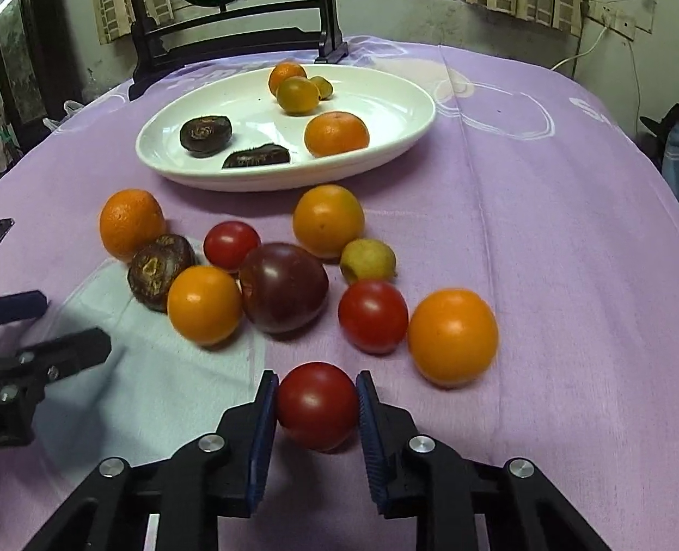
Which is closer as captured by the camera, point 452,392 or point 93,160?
point 452,392

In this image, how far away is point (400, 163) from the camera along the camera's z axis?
0.239 m

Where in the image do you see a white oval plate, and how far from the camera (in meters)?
[387,105], 0.291 meters

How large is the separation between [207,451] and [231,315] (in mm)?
74

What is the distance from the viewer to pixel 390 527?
9.5 cm

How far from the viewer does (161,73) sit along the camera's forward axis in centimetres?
48.6

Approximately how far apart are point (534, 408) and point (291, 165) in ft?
0.555

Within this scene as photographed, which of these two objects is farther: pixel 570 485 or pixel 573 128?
pixel 573 128

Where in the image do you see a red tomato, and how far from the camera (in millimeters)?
(317, 404), 101 millimeters

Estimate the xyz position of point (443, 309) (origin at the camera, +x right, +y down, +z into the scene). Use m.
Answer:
(0.039, 0.012, 0.121)

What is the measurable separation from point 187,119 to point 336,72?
0.170 m

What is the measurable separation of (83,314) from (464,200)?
25.3 centimetres

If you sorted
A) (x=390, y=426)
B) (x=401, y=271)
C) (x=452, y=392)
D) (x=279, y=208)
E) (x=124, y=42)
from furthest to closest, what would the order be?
(x=124, y=42) → (x=279, y=208) → (x=401, y=271) → (x=452, y=392) → (x=390, y=426)

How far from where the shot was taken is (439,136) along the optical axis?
262 millimetres

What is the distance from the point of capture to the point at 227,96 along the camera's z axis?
0.324m

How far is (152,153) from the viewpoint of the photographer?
227 millimetres

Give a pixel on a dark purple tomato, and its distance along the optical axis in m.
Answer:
[283, 288], 0.129 m

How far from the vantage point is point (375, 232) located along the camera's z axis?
193mm

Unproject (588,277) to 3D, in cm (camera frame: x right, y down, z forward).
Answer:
(15.0, -0.2, 16.2)

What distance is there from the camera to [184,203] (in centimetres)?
21.8
